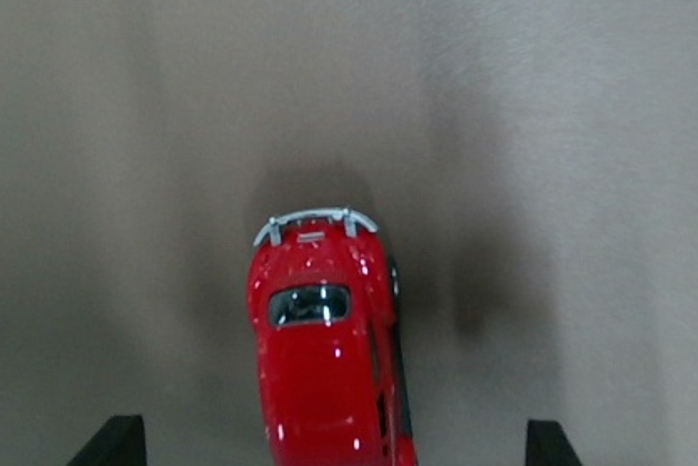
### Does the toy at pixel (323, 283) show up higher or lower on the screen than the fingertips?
Higher

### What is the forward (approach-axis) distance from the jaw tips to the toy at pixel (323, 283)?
2.5 centimetres

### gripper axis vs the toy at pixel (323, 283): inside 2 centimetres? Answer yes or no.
No

